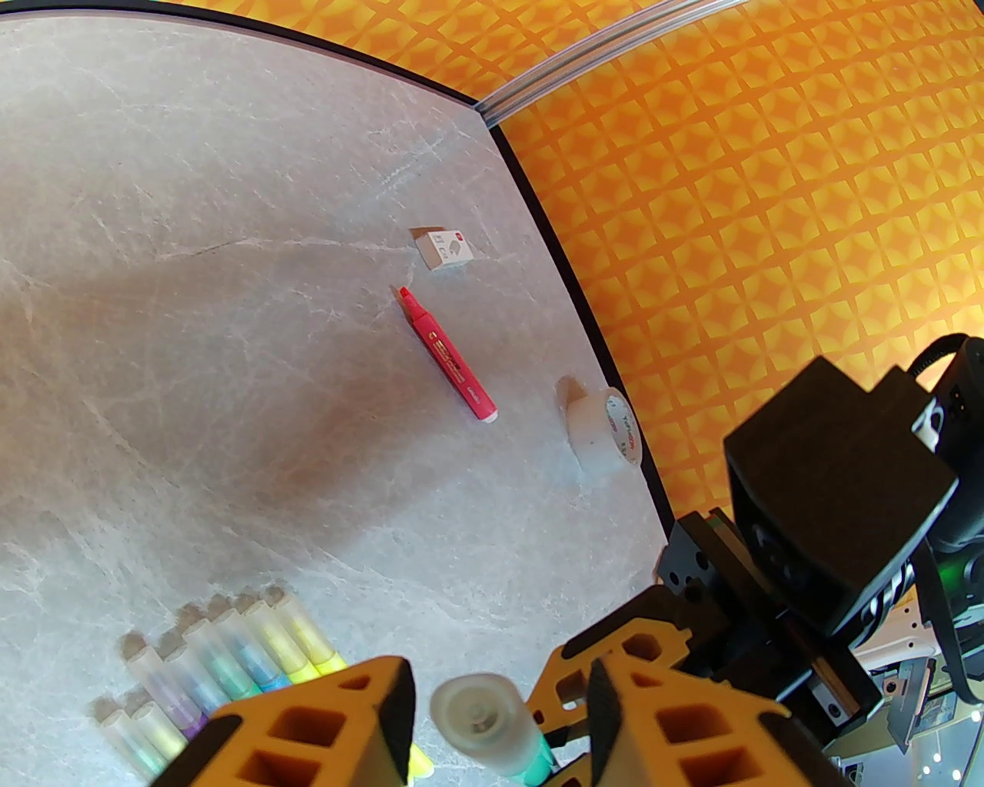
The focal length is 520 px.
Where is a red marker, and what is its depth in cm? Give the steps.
Position in the image: (447, 359)
Opposite edges: (398, 288), (492, 420)
Size in the image = √((492 − 398)² + (420 − 288)²) = 162 px
True size ≈ 12.3 cm
Depth = focal length × true size ÷ size in the image = 520 × 12.3 ÷ 162 = 39.5 cm
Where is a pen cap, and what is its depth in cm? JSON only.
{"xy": [480, 719], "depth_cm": 7.9}
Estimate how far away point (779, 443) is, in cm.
8.5
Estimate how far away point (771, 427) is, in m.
0.088
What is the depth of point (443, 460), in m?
0.358
